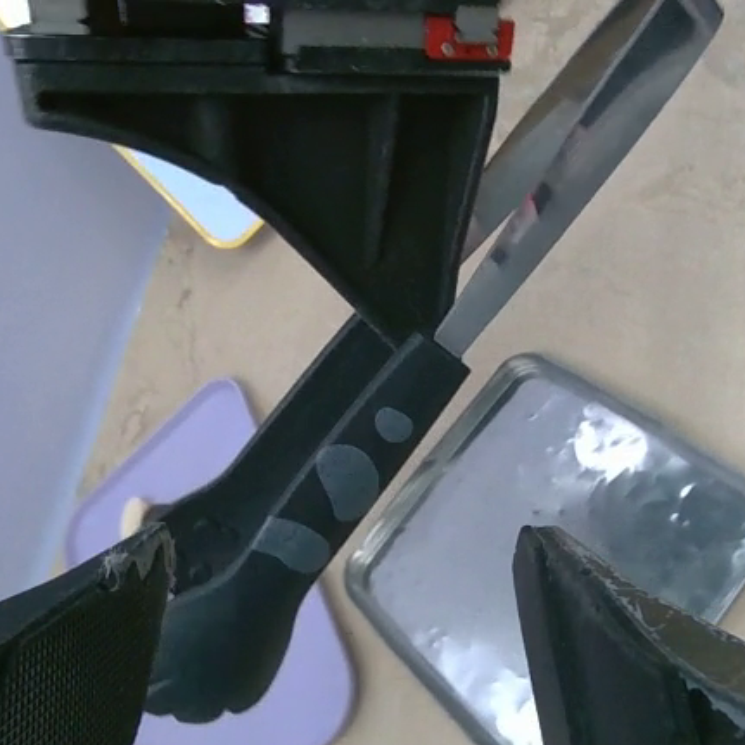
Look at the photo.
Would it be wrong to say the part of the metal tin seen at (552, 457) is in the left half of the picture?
yes
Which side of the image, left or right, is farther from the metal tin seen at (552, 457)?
left
